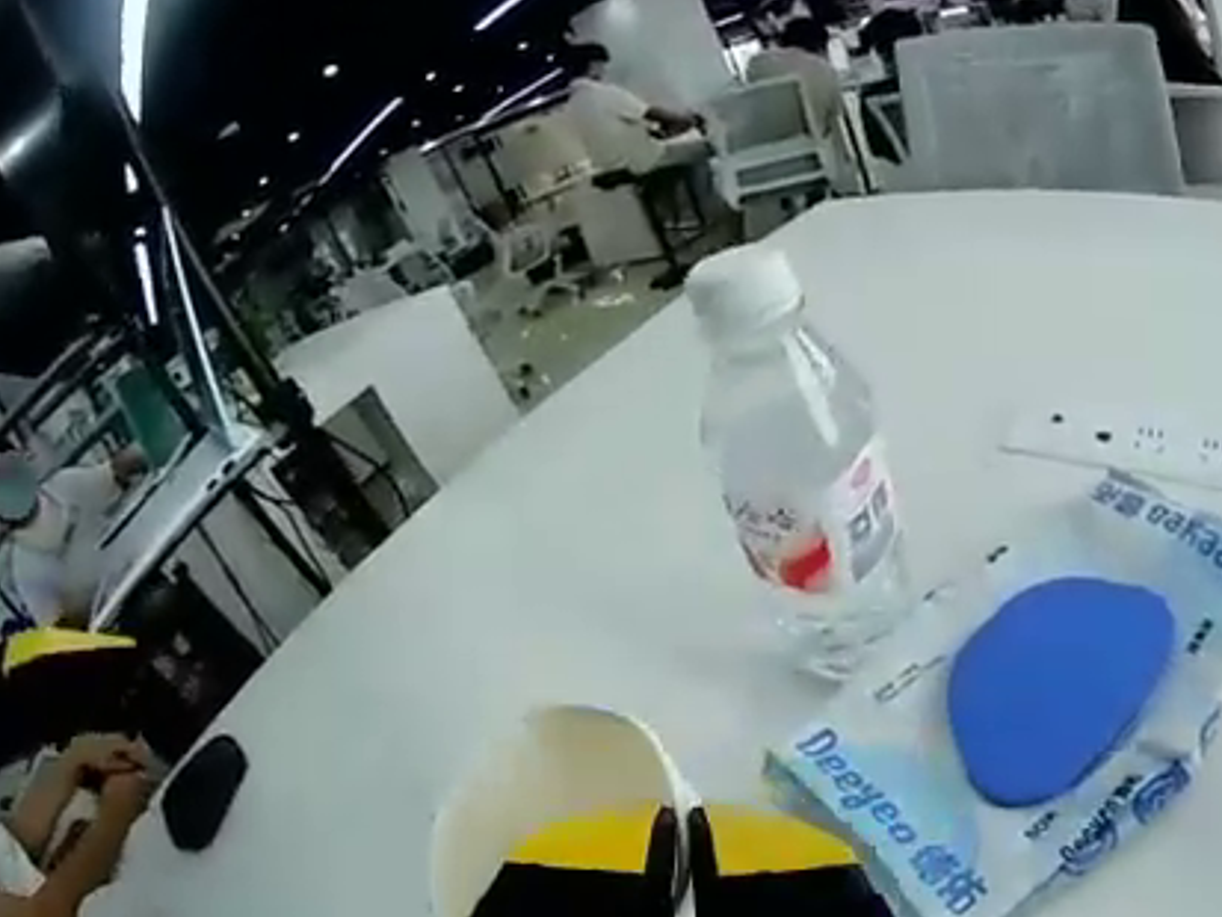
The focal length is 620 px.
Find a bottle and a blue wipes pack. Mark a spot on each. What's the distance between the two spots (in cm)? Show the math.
Bottle: at (788, 424), depth ≈ 19.2 cm
Blue wipes pack: at (1034, 714), depth ≈ 19.7 cm
Offset across the image ≈ 14.3 cm
Depth offset = 19.7 - 19.2 = 0.5 cm
Straight-line distance = √(offset across the image² + depth offset²) = √(14.3² + 0.5²) = 14.3 cm
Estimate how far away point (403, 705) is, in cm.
36.4
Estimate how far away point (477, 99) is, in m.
4.602
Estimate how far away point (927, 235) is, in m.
0.668
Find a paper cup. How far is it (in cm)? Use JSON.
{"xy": [572, 764], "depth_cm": 14.5}
